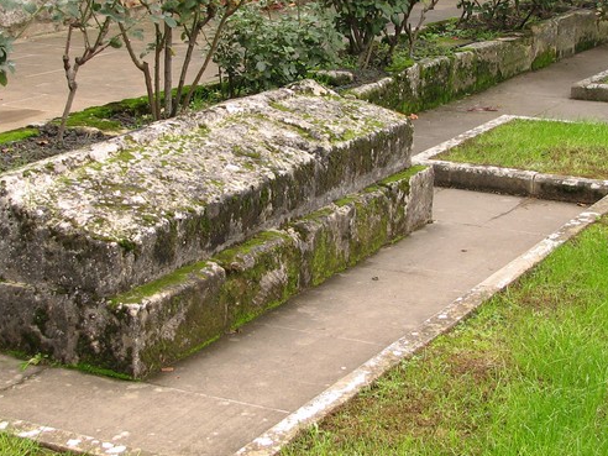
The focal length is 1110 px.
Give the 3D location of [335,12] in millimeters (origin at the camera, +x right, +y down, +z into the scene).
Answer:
(186, -1270, 6560)

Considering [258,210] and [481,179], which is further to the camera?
[481,179]

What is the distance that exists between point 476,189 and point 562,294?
6.07 feet

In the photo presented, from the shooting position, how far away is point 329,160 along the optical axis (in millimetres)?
4427

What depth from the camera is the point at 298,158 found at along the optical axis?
427cm

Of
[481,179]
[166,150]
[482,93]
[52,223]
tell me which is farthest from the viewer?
[482,93]

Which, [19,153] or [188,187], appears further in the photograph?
[19,153]

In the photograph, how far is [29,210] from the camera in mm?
3428

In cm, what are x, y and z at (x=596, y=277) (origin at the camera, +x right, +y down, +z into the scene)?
(107, 18, 413)

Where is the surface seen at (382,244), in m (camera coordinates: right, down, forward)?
(0.34, 0.07, 4.80)

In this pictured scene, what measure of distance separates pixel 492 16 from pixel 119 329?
21.2ft

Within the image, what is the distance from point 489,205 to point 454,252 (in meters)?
0.84

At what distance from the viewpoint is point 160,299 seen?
3.42 m

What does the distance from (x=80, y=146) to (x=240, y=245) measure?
1213 millimetres

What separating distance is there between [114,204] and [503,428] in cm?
141

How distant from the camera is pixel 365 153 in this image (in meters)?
4.68

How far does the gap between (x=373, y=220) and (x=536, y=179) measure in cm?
133

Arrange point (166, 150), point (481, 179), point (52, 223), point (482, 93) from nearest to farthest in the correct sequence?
point (52, 223) → point (166, 150) → point (481, 179) → point (482, 93)

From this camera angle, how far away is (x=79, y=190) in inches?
141

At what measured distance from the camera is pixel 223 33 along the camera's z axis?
6.18m

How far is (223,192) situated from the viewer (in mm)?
3841

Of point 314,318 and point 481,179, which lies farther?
point 481,179

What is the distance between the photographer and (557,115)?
24.3ft
